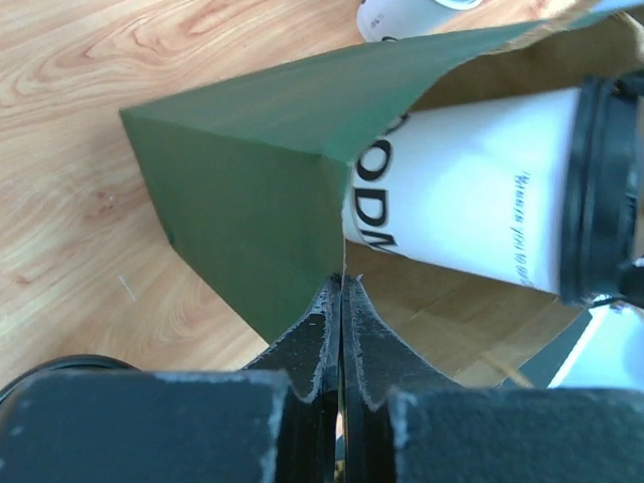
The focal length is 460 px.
Question: How far do I need to slide sideways to line up with the cup at (409, 4)? A rough figure will do.
Answer: Right by 6cm.

Question: Estimate how much forward motion is left before the fingertips draw level with the black plastic lid at (603, 178). A rough figure will do.
Answer: 2cm.

Question: what depth is the green paper bag at (248, 143) at
A rough figure will do.
Answer: 16cm.

Question: how far away is the cup at (409, 4) from the camera in this shot
A rough figure will do.
Answer: 41cm.

Question: The black plastic lid at (603, 178) is on the left or the right of the end effector?
Answer: Right.

